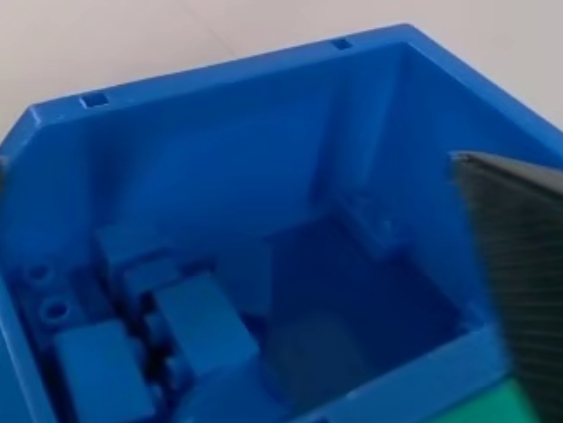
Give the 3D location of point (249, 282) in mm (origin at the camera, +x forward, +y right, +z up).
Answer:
(253, -12, -25)

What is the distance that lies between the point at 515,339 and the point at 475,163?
1.02 inches

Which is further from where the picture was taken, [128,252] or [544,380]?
[128,252]

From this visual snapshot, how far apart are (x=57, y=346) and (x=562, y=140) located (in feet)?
0.525

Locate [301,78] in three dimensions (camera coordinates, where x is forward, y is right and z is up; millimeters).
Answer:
(226, 6, 44)

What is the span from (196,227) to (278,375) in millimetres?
57

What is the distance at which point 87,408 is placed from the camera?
175 mm

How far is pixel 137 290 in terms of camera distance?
20.5cm

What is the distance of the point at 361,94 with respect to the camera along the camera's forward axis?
0.248 m

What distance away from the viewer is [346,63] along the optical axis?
233mm

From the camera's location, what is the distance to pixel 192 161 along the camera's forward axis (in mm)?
223

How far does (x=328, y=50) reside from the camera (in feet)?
0.751

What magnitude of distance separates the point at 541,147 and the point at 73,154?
0.459 feet

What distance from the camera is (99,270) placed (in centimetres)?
22.1

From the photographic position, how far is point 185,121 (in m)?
0.211

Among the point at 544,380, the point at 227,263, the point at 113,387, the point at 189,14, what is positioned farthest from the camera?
the point at 189,14

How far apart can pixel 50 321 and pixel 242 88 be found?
3.61 inches

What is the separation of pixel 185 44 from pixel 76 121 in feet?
0.720

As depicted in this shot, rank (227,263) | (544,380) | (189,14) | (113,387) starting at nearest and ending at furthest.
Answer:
(544,380) → (113,387) → (227,263) → (189,14)

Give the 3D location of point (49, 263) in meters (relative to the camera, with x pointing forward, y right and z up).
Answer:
(0.212, -0.073, -0.017)

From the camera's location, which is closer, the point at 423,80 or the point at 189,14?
the point at 423,80

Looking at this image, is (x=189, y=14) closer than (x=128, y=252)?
No

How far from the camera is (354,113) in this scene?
0.826 feet
